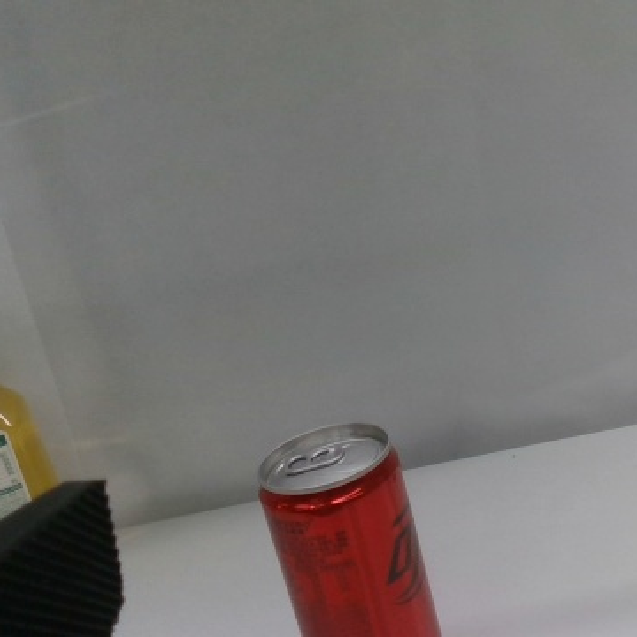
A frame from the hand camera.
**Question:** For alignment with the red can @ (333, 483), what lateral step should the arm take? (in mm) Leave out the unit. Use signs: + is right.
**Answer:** -38

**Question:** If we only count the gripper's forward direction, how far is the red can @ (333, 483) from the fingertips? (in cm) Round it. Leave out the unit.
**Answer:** 16

